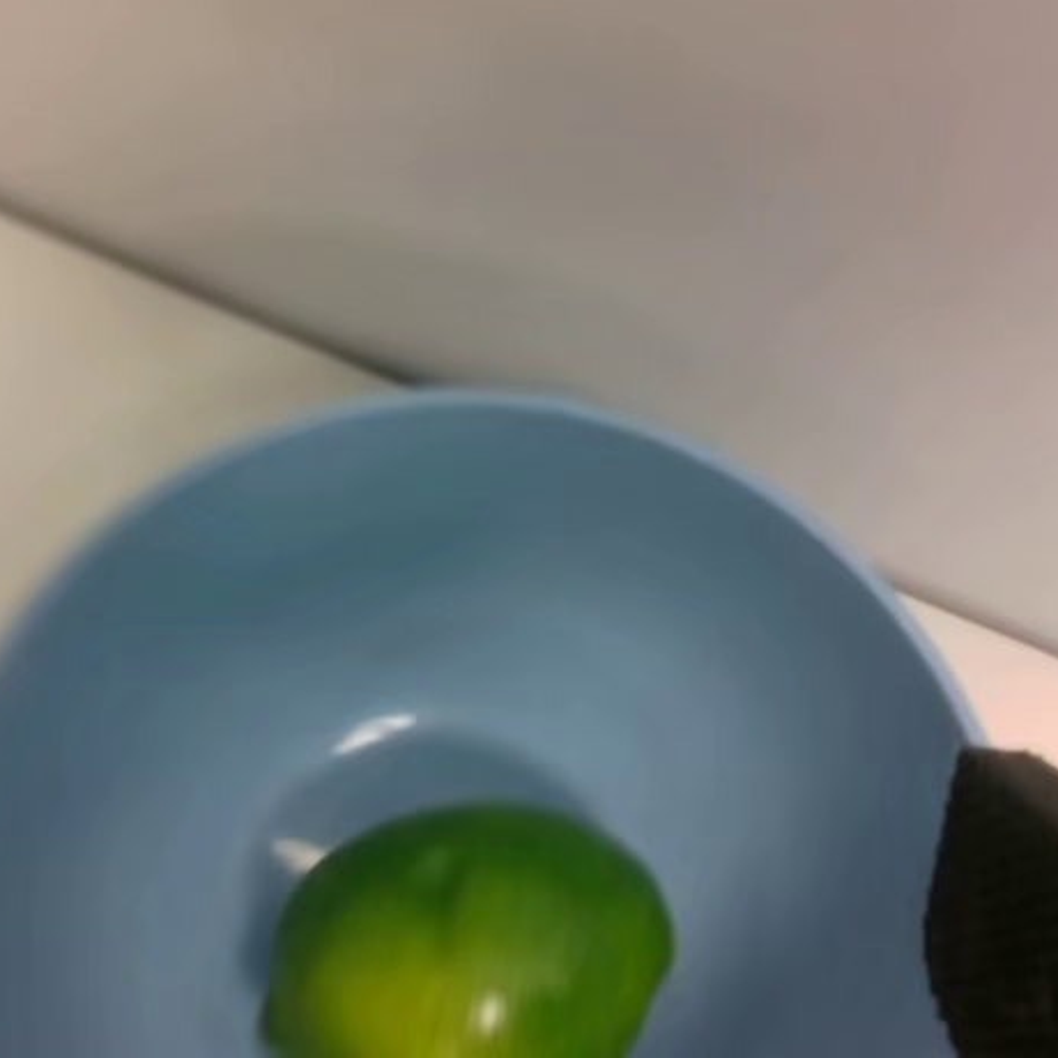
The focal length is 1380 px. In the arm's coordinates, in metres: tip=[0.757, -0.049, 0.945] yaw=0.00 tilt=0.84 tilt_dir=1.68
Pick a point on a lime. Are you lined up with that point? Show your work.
Lime: at (468, 932)
Spot straight below the gripper: (536, 1022)
Offset right in the image ≈ -0.011 m
Offset up in the image ≈ 0.015 m
Image right, in the arm's axes = (cos(yaw), sin(yaw)) = (cos(0.00), sin(0.00)) = (1.000, 0.000)
Image up, in the arm's axes = (-sin(yaw), cos(yaw)) = (0.000, 1.000)
Move = offset right · image right + offset up · image up = -0.011 · (1.000, 0.000) + 0.015 · (0.000, 1.000) = (-0.011, 0.015) m
Target = tip + move = (0.757, -0.049) + (-0.011, 0.015) = (0.746, -0.034) m
Distance to move = √((-0.011)² + 0.015²) = 0.019 m
Lined up (within 0.02 m)? 0.019 < 0.02, so yes
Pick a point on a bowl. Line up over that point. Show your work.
Bowl: at (141, 645)
Spot straight below the gripper: (536, 1022)
Offset right in the image ≈ -0.081 m
Offset up in the image ≈ 0.079 m
Image right, in the arm's axes = (cos(yaw), sin(yaw)) = (cos(0.00), sin(0.00)) = (1.000, 0.000)
Image up, in the arm's axes = (-sin(yaw), cos(yaw)) = (0.000, 1.000)
Move = offset right · image right + offset up · image up = -0.081 · (1.000, 0.000) + 0.079 · (0.000, 1.000) = (-0.081, 0.079) m
Target = tip + move = (0.757, -0.049) + (-0.081, 0.079) = (0.676, 0.030) m
Distance to move = √((-0.081)² + 0.079²) = 0.113 m
Lined up before moving (within 0.02 m)? 0.113 ≥ 0.02, so no
